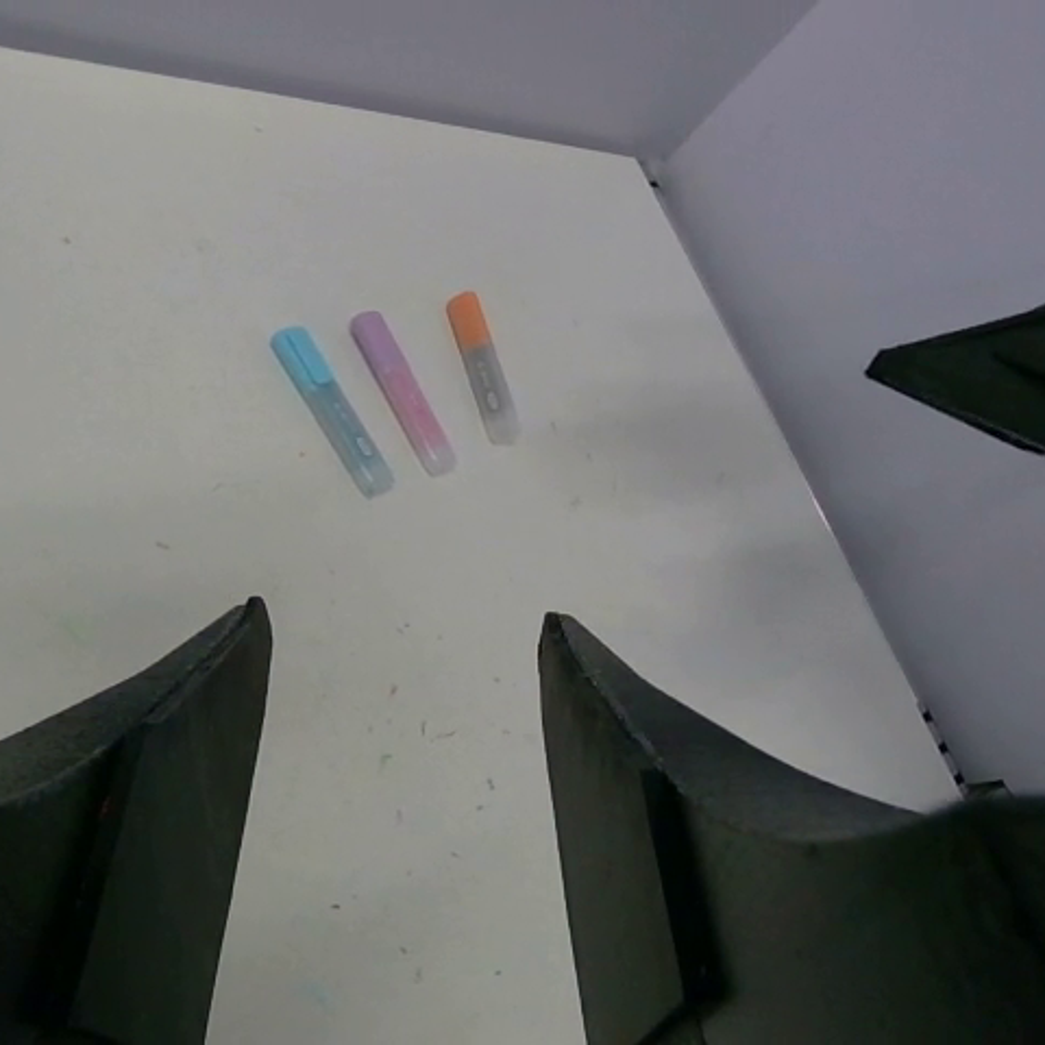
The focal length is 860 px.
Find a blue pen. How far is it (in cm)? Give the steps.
Location: (294, 347)
Edges: (284, 329), (381, 493)
Size in pixels = √((381 - 284)² + (493 - 329)²) = 191 px
Physical size ≈ 11.9 cm
Depth = focal length · physical size / size in pixels = 860 · 11.9 / 191 = 53.6 cm
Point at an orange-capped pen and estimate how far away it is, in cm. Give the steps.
Location: (464, 310)
Edges: (459, 294), (508, 443)
Size in pixels = √((508 - 459)² + (443 - 294)²) = 157 px
Physical size ≈ 11.6 cm
Depth = focal length · physical size / size in pixels = 860 · 11.6 / 157 = 63.5 cm
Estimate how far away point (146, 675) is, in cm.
10.8
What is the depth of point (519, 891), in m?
0.472
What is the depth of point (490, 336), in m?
0.627
